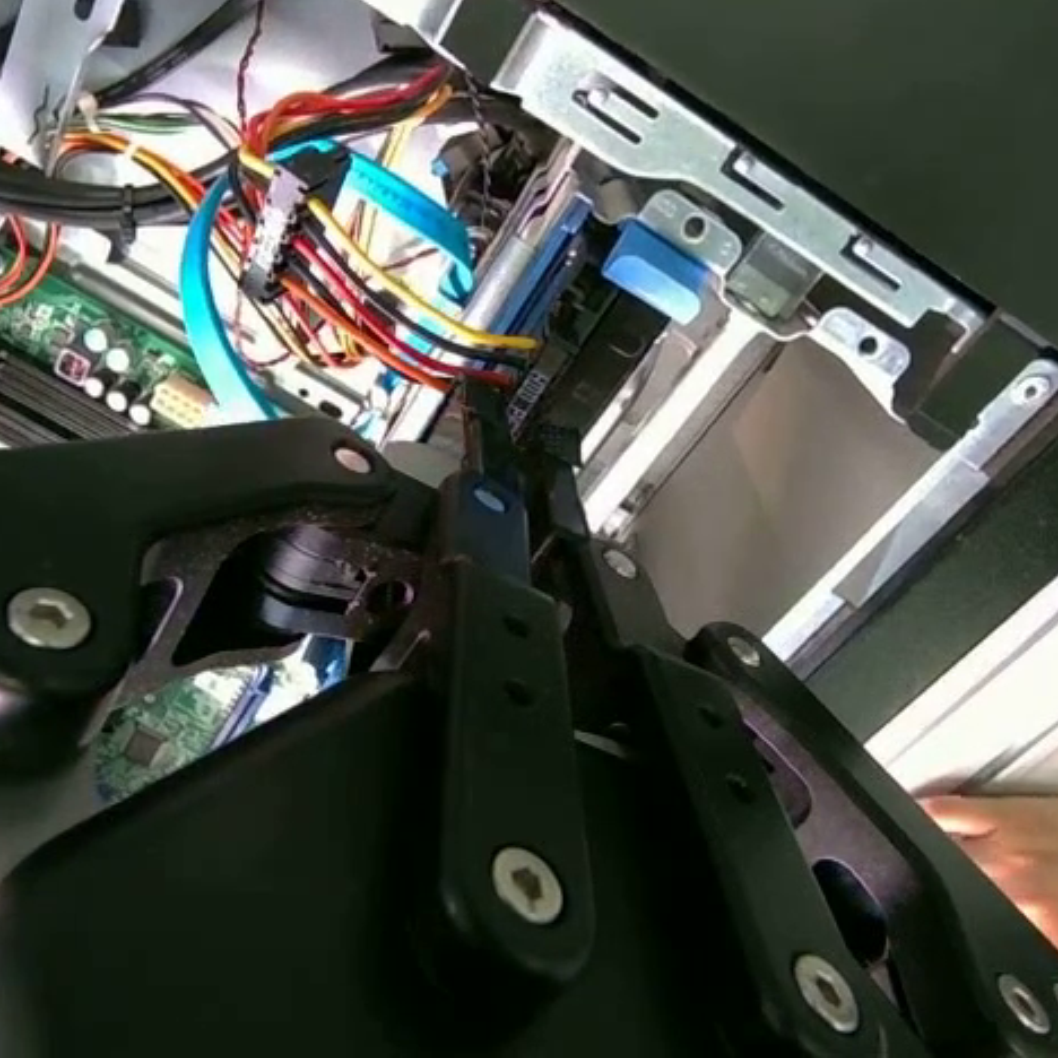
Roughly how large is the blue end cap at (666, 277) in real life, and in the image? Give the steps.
Real size: about 1.6 cm
Opposite edges: (616, 246), (699, 298)
Size in the image = sqrt((699 - 616)^2 + (298 - 246)^2) = 98 px
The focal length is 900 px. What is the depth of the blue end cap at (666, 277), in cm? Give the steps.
Depth = focal length * real size / size in the image = 900 * 1.6 / 98 = 14.7 cm
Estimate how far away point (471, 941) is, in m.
0.060
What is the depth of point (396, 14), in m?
0.127
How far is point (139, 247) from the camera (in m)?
0.318
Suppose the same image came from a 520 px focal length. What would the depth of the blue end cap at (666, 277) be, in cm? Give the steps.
Depth = focal length * real size / size in the image = 520 * 1.6 / 98 = 8.5 cm
